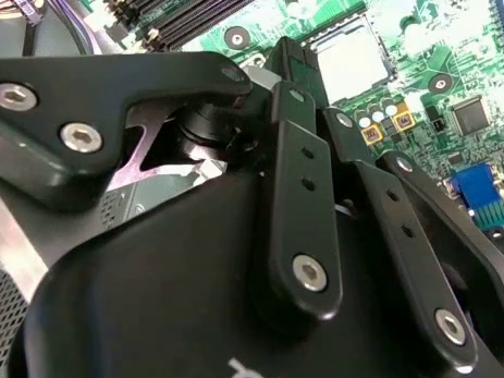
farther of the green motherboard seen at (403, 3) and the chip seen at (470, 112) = chip
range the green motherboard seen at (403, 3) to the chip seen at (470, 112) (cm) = 8
